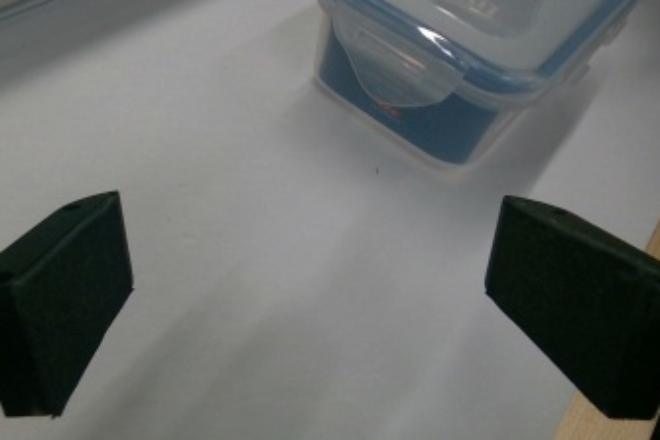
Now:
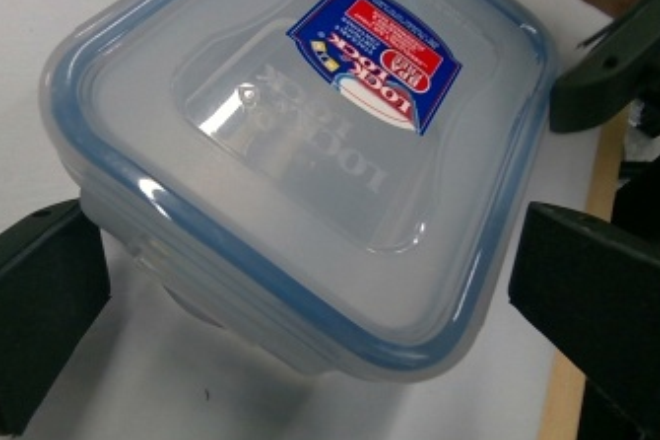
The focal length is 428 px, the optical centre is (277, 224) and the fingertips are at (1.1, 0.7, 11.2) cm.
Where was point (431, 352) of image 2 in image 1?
[539, 73]
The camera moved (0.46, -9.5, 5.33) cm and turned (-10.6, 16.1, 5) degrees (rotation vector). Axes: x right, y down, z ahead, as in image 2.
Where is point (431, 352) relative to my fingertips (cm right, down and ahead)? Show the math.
Match in image 1: (539, 73)
Lens distortion: small
Corrected for the turn = (539, 73) rotated by (10.6, -16.1, -5) degrees = (393, -16)
Shift in y = -16 - 352 = -368 px
Pixels from centre = -16 - 224 = -240 px
Depth = (focal length × move down - pixels from centre × move ahead) / shift = (428 × (-9.5) - (-240) × 5.33) / (-368) = (-4066 - (-1279.2)) / (-368) = -2786.8 / (-368) = 7.6 cm
Right of the camera = (x - centre x) × depth / focal length = (431 - 277) × 7.6 / 428 = 2.7 cm
Down from the camera = (y - centre y) × depth / focal length = (352 - 224) × 7.6 / 428 = 2.3 cm
Offset = (right, down, depth) - fingertips = (2.7, 2.3, 7.6) - (1.1, 0.7, 11.2) = (1.6, 1.6, -3.6) cm
Between the fingers? maybe
